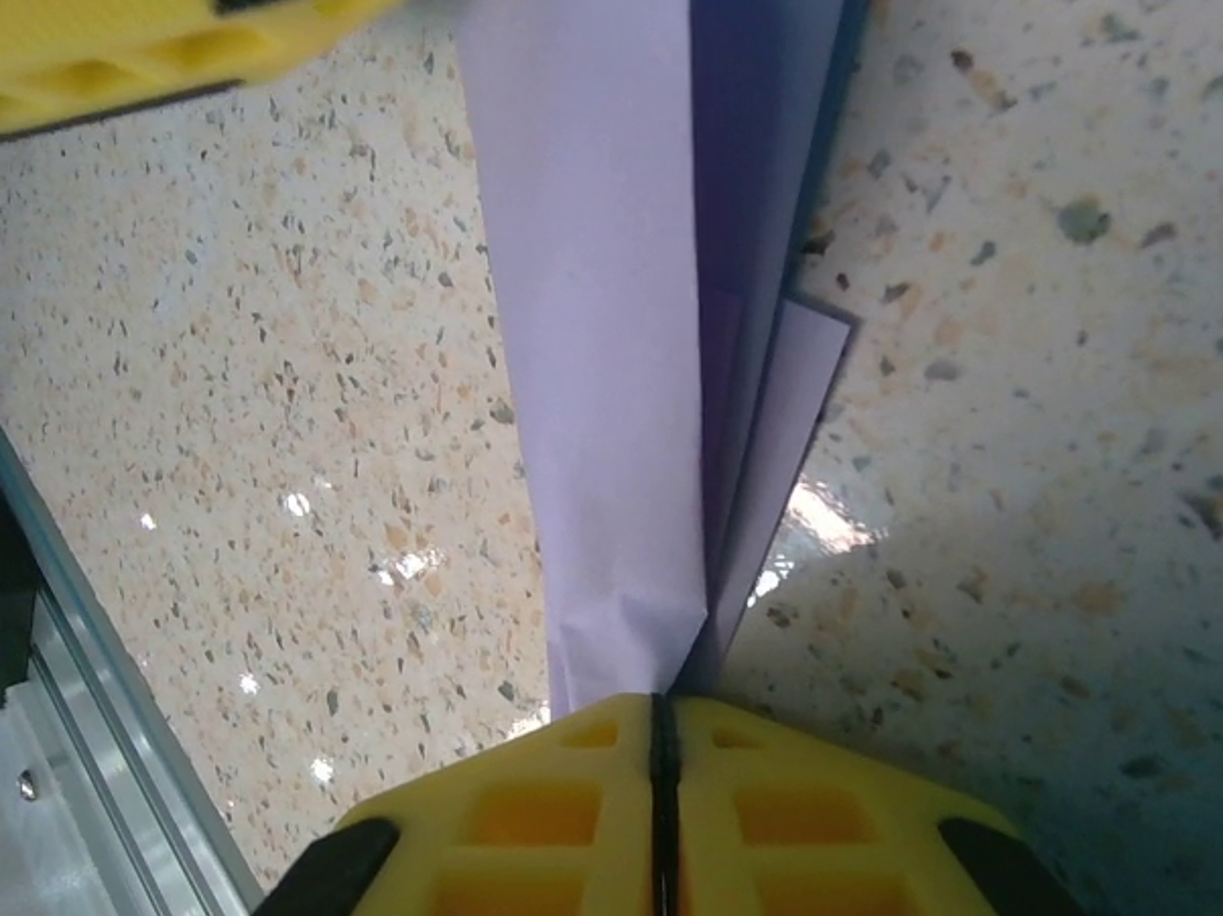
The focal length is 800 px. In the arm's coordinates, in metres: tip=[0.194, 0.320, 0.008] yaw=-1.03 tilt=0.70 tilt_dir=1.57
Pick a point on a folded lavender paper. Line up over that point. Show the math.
Folded lavender paper: pixel (612, 291)
Spot straight below the gripper: (676, 728)
Gap right in the picture ≈ -0.003 m
Gap up in the picture ≈ 0.051 m
Picture right, in the arm's axes = (cos(yaw), sin(yaw)) = (cos(-1.03), sin(-1.03)) = (0.515, -0.857)
Picture up, in the arm's axes = (-sin(yaw), cos(yaw)) = (0.857, 0.515)
Move = gap right × picture right + gap up × picture up = -0.003 × (0.515, -0.857) + 0.051 × (0.857, 0.515) = (0.042, 0.029) m
Goal = tip + move = (0.194, 0.320) + (0.042, 0.029) = (0.236, 0.349) m
Length of the move = √(0.042² + 0.029²) = 0.051 m
Already lined up (within 0.02 m)? 0.051 ≥ 0.02, so no
